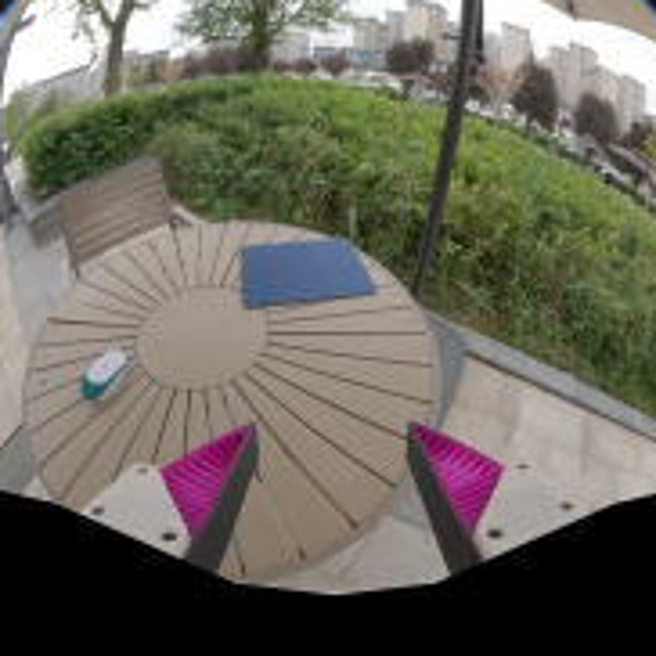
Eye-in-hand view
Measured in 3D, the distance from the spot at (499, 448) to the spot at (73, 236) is 1874 millimetres.
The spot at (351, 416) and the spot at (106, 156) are 3521 millimetres apart.
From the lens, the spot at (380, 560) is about 761 millimetres away.
